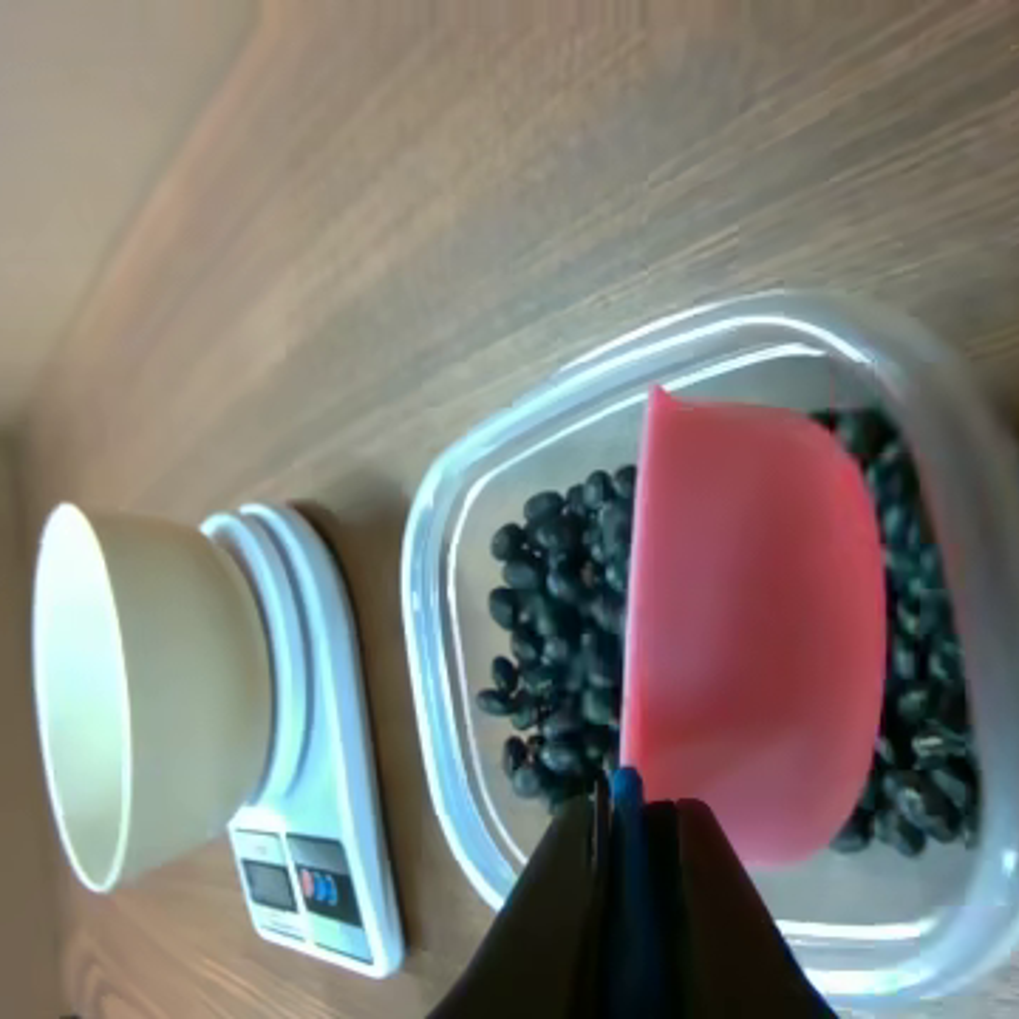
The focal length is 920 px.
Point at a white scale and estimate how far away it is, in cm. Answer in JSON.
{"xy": [304, 833], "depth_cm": 42.2}
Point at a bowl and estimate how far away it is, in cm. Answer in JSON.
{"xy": [148, 635], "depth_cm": 34.8}
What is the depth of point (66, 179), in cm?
59.9
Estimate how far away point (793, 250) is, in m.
0.23
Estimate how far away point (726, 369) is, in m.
0.17
